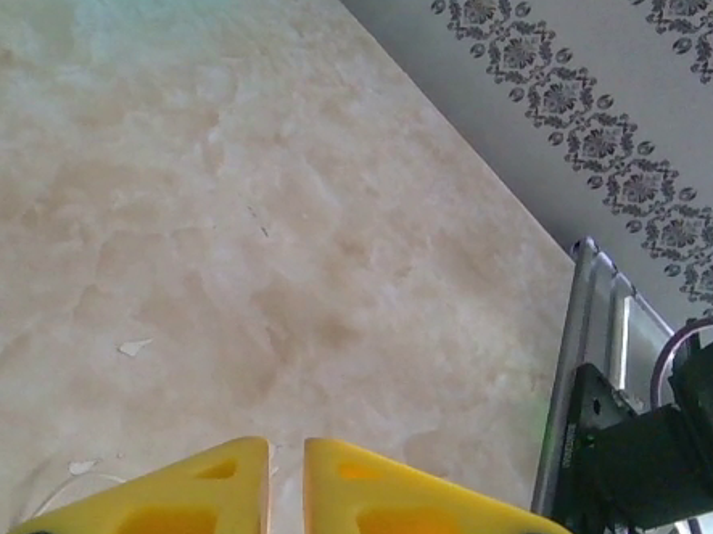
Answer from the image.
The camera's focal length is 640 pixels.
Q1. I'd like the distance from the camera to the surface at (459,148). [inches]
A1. About 23.2 in.

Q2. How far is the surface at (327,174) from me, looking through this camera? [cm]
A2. About 41.3 cm.

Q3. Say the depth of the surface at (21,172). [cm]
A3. About 25.1 cm.

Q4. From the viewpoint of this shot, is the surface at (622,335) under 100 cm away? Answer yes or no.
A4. Yes.

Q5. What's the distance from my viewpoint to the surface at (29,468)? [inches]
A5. About 7.8 in.

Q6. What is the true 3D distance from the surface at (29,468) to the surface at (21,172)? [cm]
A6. About 12.3 cm.

